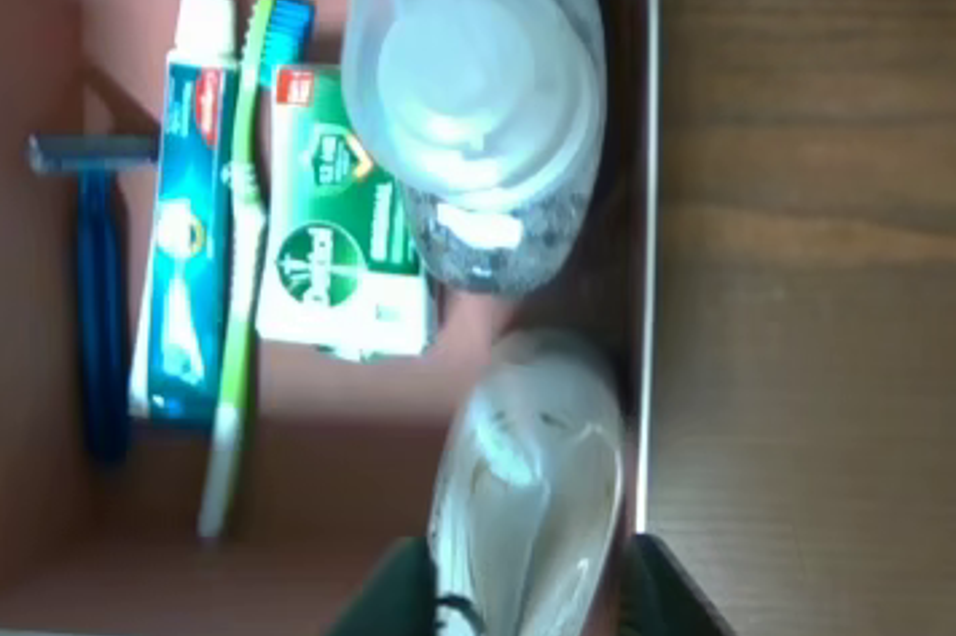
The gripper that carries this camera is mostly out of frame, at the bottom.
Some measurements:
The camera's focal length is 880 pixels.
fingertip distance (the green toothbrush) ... 23.6 cm
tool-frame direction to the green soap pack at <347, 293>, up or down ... down
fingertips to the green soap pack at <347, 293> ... 18.8 cm
